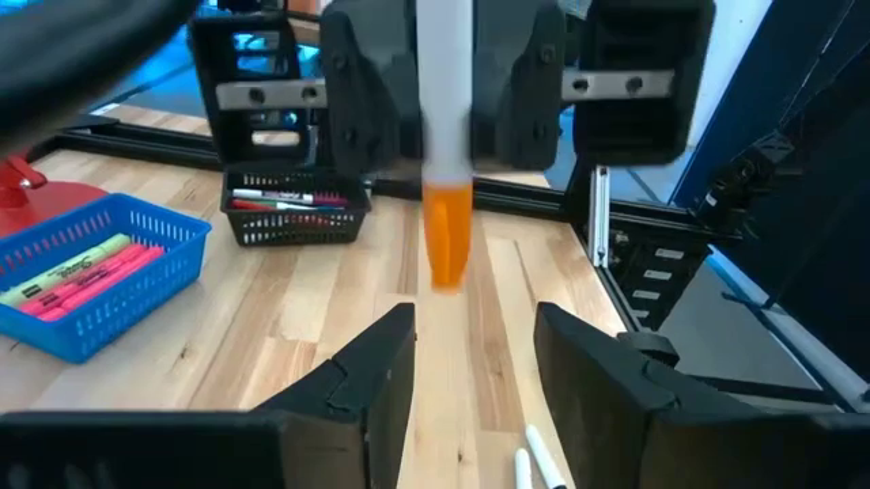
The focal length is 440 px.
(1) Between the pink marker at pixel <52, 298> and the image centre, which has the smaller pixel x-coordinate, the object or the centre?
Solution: The object
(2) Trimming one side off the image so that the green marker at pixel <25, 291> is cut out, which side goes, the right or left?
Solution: Left
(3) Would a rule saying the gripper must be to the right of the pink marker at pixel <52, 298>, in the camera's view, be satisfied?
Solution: Yes
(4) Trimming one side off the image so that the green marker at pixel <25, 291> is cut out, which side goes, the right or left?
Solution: Left
